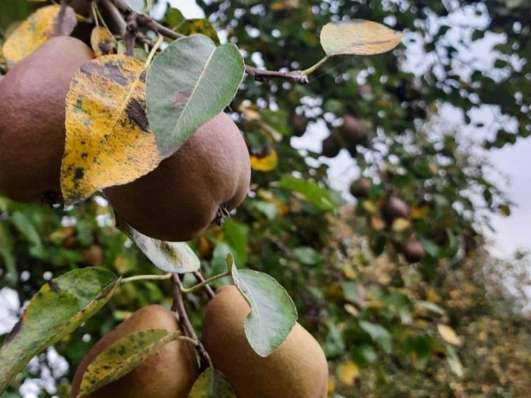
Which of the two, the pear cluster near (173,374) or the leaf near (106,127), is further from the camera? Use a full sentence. Of the pear cluster near (173,374) and the leaf near (106,127), the one farther from the camera is the pear cluster.
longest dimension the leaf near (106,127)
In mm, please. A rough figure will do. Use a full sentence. The actual length of the leaf near (106,127) is close to 61 millimeters.
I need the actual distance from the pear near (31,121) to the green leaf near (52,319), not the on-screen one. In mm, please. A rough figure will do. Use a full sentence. Between the pear near (31,121) and the green leaf near (52,319), the distance is 90 millimeters.
